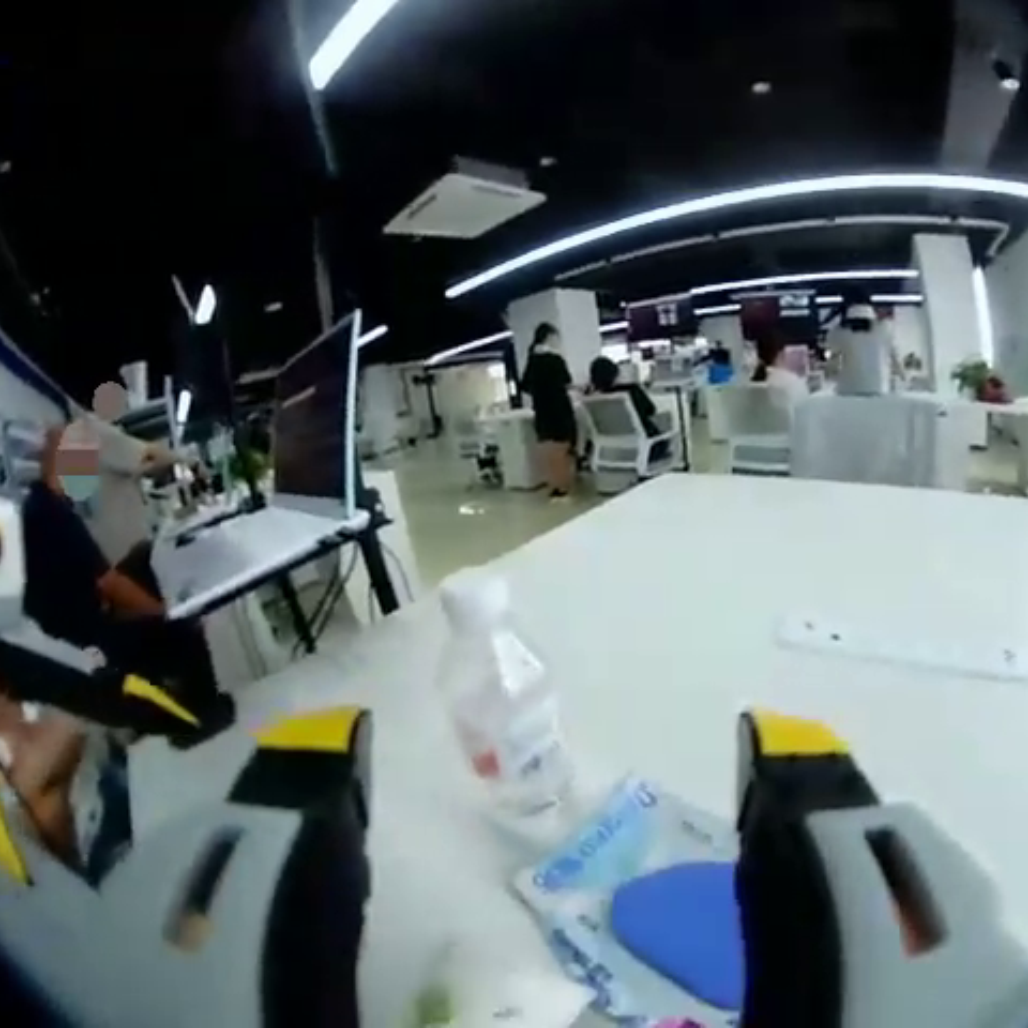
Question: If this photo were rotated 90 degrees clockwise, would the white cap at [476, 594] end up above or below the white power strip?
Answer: Above.

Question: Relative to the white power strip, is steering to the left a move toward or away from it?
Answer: Away from.

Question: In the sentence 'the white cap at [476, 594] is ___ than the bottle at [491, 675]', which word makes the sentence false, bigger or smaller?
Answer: Bigger.

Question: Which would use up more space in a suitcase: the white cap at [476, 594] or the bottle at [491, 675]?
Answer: The bottle.

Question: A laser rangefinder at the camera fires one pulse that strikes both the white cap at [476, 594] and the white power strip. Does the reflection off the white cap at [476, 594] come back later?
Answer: No.

